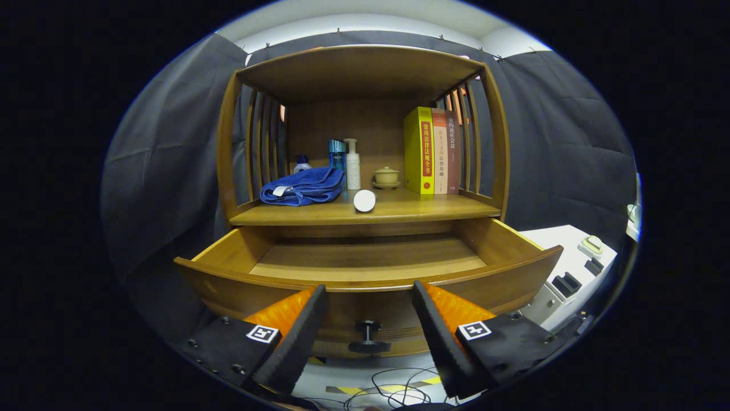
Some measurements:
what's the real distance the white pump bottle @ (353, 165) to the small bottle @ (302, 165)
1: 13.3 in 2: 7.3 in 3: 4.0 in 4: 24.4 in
2

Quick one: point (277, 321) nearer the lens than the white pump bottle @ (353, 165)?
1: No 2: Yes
2

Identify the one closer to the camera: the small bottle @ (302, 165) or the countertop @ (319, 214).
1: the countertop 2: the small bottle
1

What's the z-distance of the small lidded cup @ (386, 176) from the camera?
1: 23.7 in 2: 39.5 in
1

